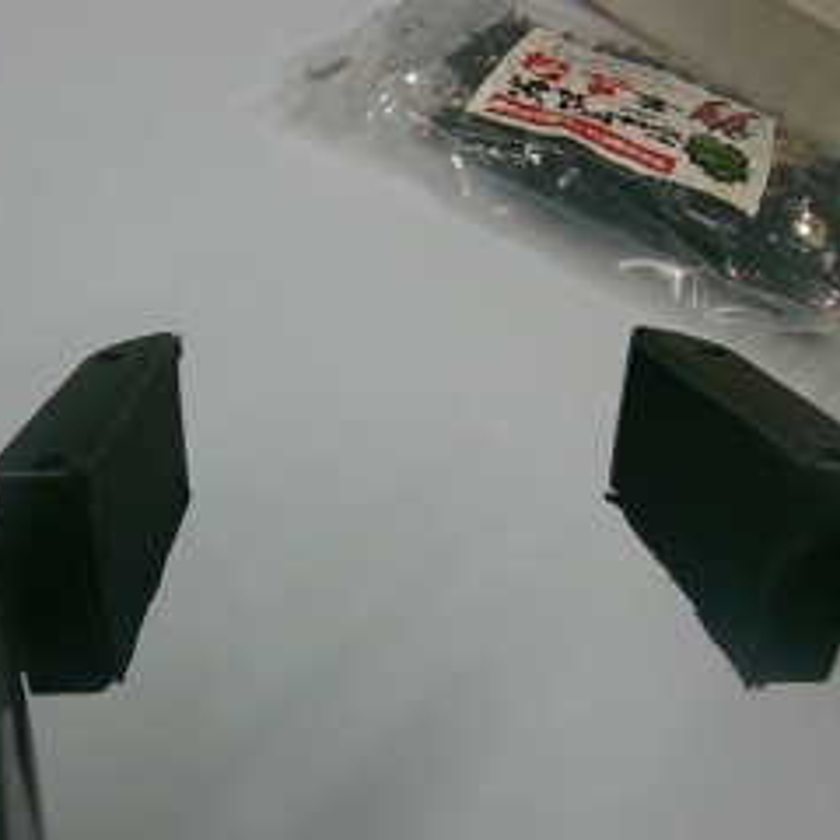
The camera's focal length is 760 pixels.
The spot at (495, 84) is 0.020 metres above the work surface.
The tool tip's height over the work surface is 0.093 metres.
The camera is 0.172 metres above the work surface.
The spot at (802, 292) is 0.018 metres above the work surface.
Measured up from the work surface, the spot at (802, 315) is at 0.015 metres.
